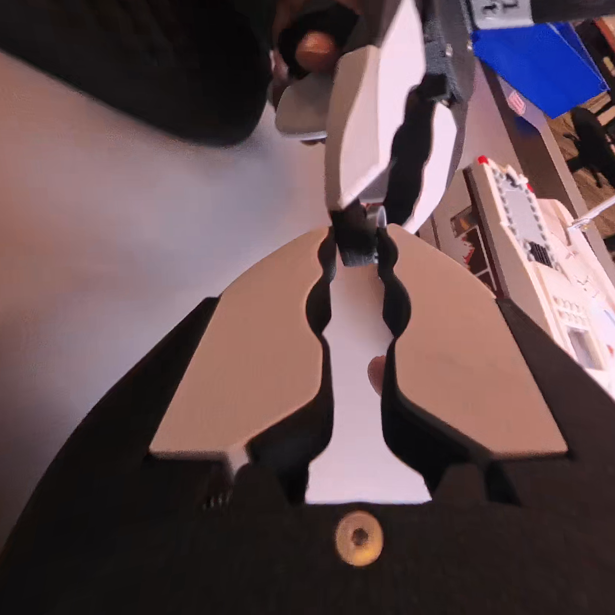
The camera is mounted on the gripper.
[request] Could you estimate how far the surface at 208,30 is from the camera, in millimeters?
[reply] 229 mm.
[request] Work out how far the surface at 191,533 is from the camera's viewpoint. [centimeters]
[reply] 5.7 cm.
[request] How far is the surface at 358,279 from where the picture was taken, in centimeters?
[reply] 25.0 cm.
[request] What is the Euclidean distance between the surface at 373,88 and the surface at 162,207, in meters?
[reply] 0.119 m.
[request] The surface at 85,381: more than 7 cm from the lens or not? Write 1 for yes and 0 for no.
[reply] 1
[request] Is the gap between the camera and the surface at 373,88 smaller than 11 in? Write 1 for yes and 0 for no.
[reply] 1
